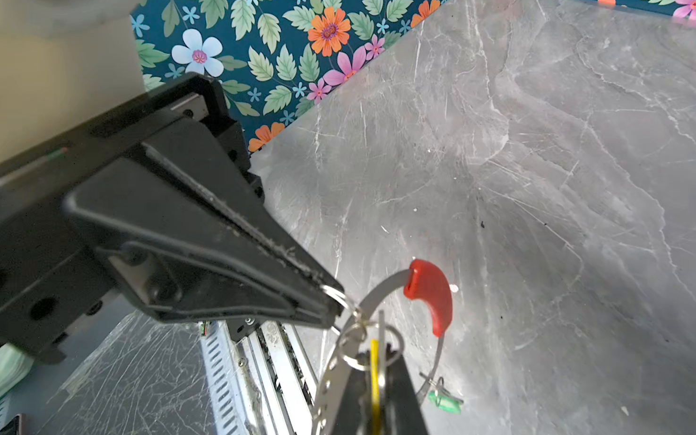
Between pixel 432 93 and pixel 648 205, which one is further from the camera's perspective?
pixel 432 93

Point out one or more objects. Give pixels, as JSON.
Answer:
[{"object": "green key", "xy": [443, 402]}, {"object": "keyring", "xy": [387, 286]}]

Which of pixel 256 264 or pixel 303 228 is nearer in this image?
pixel 256 264

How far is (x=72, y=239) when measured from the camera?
10.3 centimetres

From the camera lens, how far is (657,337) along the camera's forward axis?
0.913 feet

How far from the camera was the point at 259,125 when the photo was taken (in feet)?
2.451

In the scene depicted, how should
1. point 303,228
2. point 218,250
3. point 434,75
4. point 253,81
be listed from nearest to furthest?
point 218,250 → point 303,228 → point 434,75 → point 253,81

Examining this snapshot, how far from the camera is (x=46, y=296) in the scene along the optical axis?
11.0cm

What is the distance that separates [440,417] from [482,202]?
0.239m

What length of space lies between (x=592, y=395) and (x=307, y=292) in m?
0.321

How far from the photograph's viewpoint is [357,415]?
72 mm

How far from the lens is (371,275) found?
0.433m

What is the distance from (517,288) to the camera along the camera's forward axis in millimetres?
348

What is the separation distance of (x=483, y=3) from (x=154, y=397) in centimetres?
87.3

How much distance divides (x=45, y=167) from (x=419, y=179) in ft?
1.392

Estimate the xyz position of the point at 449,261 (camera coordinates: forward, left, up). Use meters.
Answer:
(0.396, -0.130, -0.051)

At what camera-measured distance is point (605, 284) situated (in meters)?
0.313

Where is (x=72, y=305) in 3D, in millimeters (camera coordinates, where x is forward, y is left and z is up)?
(116, 89, -26)
